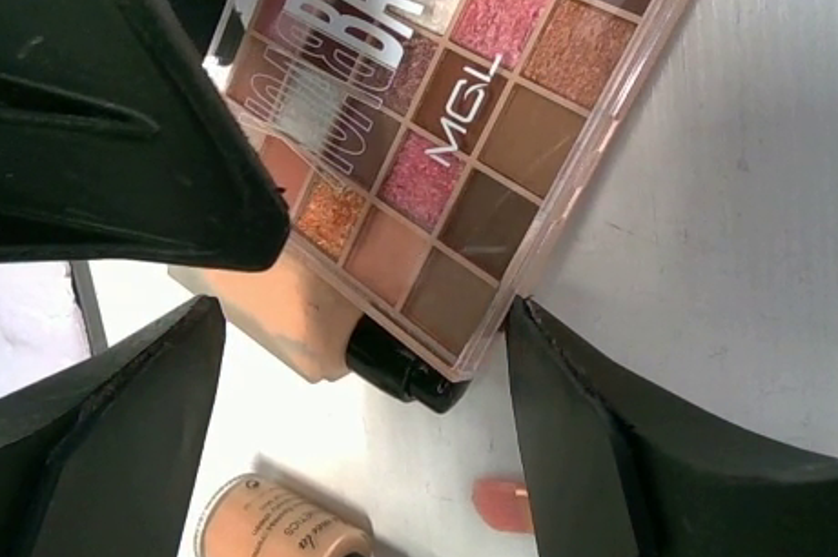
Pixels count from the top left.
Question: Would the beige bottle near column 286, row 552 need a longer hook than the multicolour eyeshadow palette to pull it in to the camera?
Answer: yes

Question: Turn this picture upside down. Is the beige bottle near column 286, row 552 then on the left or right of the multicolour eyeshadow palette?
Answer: right

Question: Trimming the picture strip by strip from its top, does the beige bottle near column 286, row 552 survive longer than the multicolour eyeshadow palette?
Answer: yes

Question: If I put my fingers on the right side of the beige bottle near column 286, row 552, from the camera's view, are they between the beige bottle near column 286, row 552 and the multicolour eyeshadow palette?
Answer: yes

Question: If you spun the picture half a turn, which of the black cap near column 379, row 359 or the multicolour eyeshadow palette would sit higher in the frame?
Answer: the black cap

